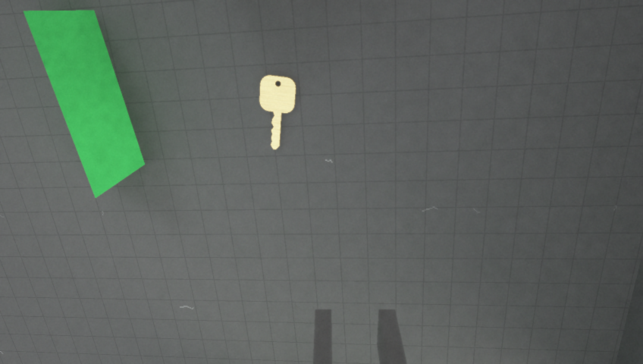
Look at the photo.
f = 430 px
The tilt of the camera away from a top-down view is 23 deg.
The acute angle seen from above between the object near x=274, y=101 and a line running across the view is 84 deg.
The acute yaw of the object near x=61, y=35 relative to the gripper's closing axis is 81 deg.
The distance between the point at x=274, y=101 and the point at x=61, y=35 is 13.3 cm.
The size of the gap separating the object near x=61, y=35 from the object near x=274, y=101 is 10.0 cm.
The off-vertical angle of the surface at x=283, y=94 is 90 deg.
